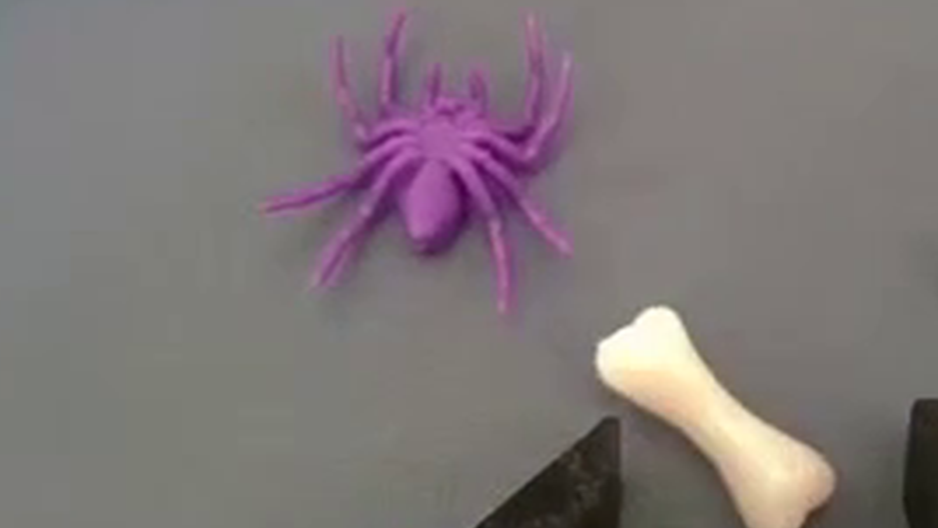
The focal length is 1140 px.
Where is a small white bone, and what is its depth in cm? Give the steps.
Pixel: (649, 365)
Edges: (620, 329), (808, 517)
Apparent size = √((808 − 620)² + (517 − 329)²) = 266 px
True size ≈ 2.4 cm
Distance = focal length × true size ÷ apparent size = 1140 × 2.4 ÷ 266 = 10.3 cm
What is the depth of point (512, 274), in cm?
11.3
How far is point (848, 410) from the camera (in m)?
0.109
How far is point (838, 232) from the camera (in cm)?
11.6
